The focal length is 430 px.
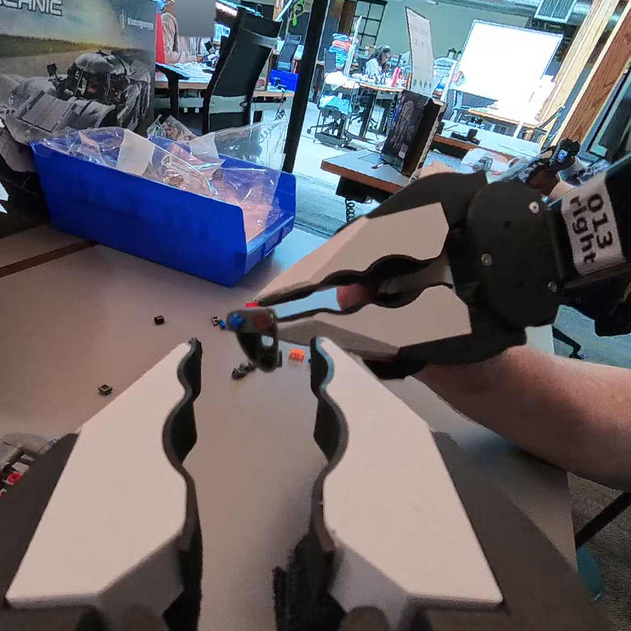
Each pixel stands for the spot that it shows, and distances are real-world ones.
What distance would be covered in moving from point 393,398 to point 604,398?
338mm

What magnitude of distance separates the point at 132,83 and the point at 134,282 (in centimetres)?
36.0

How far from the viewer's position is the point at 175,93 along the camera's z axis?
87.97 inches

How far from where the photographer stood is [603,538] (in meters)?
1.389

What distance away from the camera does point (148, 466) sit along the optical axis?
7.6cm

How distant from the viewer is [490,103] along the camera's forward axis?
220.13 inches

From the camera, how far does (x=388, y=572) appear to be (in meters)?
0.061

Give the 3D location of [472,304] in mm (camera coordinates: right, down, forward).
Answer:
(74, -2, 226)

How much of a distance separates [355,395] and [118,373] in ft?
1.009

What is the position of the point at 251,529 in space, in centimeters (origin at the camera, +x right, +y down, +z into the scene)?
(-4.2, 14.0, 25.5)

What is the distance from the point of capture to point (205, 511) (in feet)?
0.844

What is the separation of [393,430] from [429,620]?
4.1 cm

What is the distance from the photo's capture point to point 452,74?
554.1cm

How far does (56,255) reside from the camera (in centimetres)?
50.4

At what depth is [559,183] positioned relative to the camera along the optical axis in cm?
178.9

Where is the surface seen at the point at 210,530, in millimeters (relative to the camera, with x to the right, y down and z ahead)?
(-67, 137, 247)
